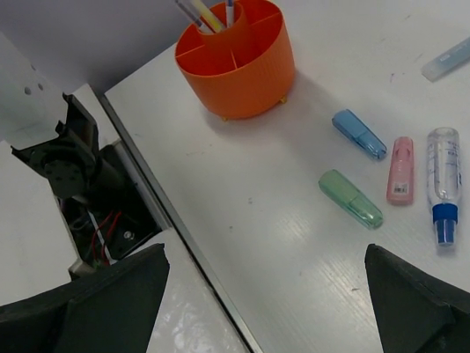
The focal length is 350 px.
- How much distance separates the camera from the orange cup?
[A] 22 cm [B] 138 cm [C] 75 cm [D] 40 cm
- [D]
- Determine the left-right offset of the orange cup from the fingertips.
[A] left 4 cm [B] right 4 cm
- [A]
